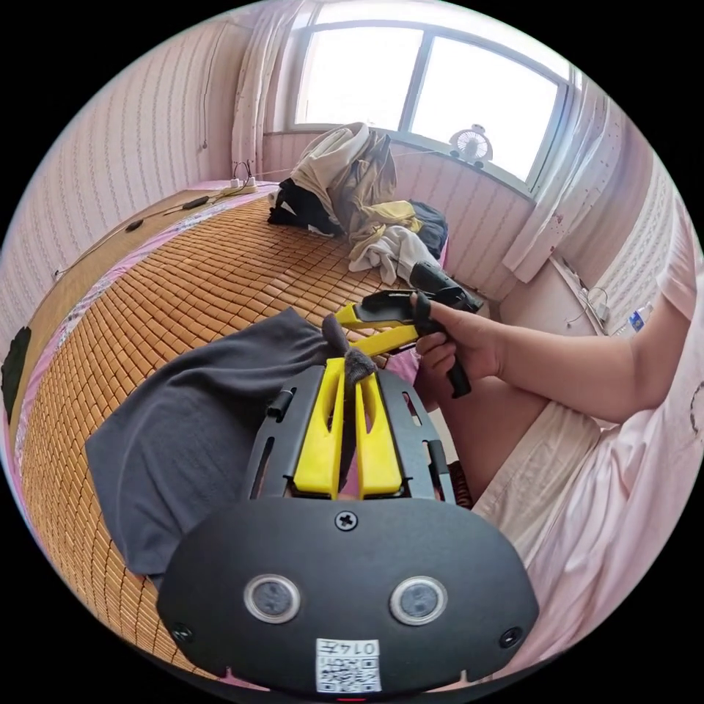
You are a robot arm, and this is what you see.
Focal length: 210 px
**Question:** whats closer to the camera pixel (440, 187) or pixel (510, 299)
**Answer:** pixel (440, 187)

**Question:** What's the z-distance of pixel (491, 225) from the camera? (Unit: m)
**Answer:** 1.08m

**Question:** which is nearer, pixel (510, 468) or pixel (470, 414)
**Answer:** pixel (510, 468)

